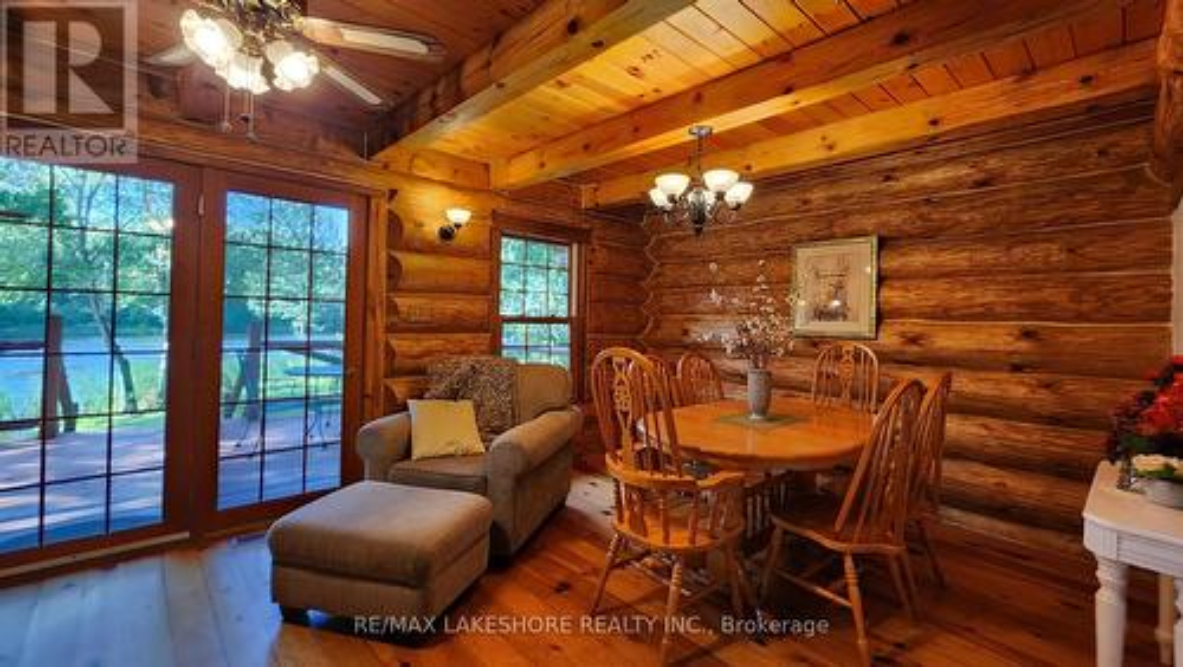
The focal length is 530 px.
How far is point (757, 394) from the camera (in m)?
2.65
